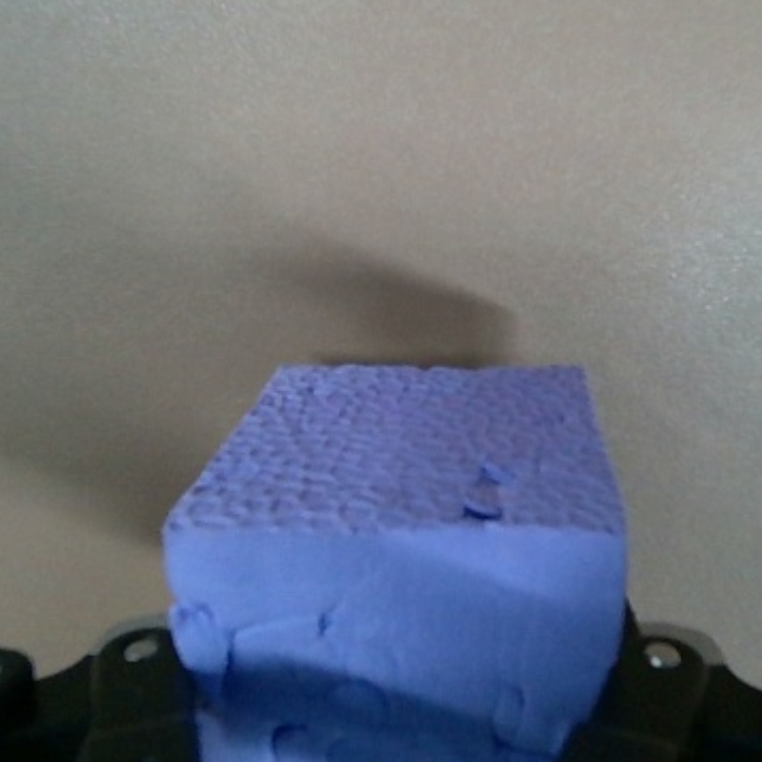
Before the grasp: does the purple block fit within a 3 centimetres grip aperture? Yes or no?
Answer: No
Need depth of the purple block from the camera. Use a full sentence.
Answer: In camera coordinates, the purple block has a depth of 10.7 centimetres.
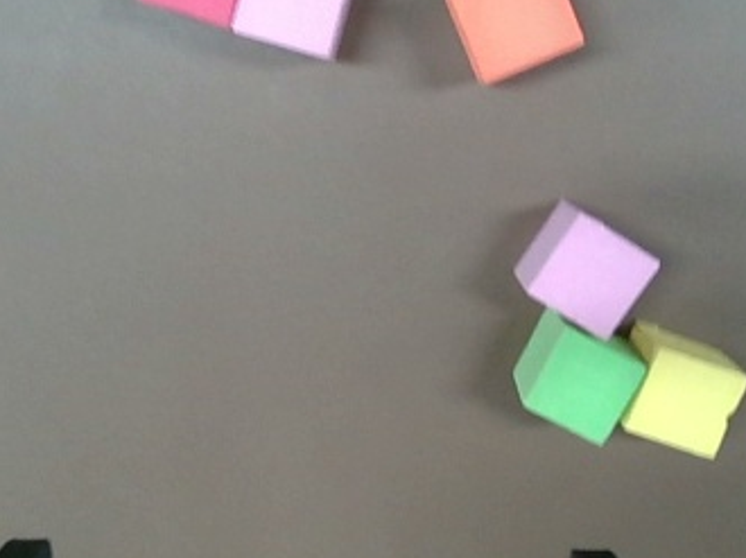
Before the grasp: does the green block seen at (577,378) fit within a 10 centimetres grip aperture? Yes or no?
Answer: Yes
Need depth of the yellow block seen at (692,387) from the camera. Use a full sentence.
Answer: In camera coordinates, the yellow block seen at (692,387) has a depth of 55.1 centimetres.
